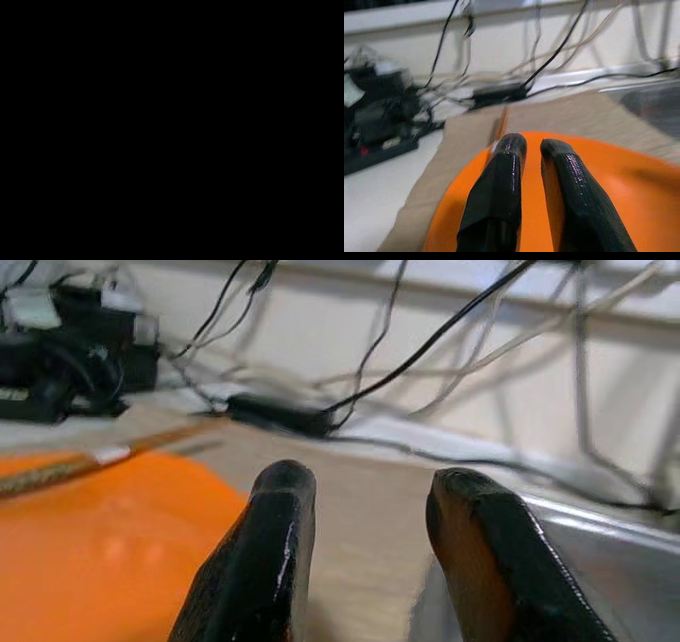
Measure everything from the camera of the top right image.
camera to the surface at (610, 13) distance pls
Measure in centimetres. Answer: 52.8 centimetres from the camera.
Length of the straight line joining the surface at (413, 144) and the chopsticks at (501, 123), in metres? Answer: My estimate is 0.160 metres.
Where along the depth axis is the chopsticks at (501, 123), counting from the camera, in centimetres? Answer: The chopsticks at (501, 123) sits about 36.7 centimetres away.
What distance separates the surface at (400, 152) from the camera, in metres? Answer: 0.364 metres, roughly.
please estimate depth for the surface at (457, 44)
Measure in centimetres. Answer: It's about 54.1 centimetres away.
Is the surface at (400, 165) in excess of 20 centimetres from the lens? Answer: Yes
